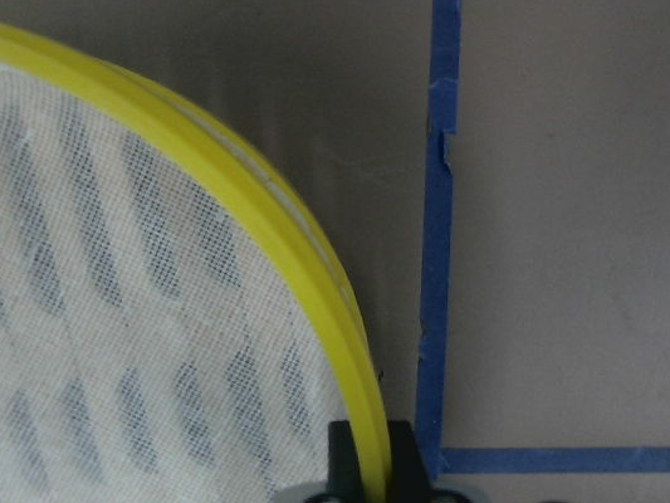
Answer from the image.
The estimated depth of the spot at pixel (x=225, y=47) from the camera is 19 cm.
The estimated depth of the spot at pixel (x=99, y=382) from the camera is 16 cm.
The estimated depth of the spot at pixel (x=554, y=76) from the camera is 20 cm.
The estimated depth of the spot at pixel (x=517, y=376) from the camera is 22 cm.
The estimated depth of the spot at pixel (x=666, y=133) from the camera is 21 cm.
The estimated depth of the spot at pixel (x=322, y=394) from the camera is 16 cm.
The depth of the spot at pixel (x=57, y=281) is 16 cm.
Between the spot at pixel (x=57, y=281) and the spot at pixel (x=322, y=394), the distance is 8 cm.
